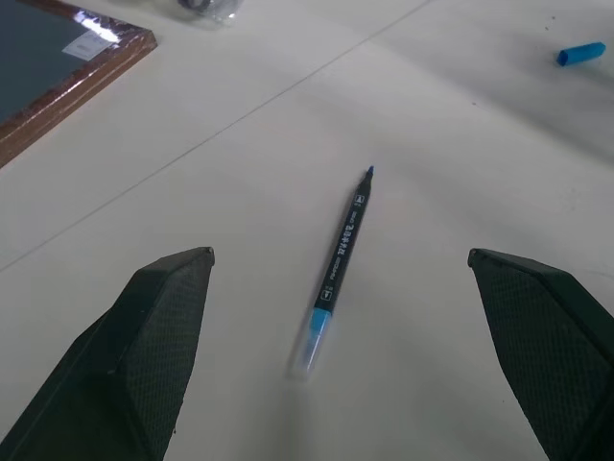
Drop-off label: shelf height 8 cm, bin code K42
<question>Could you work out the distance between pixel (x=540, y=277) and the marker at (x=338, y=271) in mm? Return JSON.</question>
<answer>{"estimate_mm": 132}</answer>
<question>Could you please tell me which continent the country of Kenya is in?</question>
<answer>Africa</answer>
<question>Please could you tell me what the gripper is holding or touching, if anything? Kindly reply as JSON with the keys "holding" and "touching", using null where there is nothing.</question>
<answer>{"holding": null, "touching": null}</answer>
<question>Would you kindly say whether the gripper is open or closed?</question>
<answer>It is open.</answer>
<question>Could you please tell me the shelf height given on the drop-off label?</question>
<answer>The shelf height given on the label is 8 cm.</answer>
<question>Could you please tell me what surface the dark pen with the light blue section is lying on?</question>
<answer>The pen is lying on a pale, flat surface.</answer>
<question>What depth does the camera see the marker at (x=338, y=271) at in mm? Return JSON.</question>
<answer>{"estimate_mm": 202}</answer>
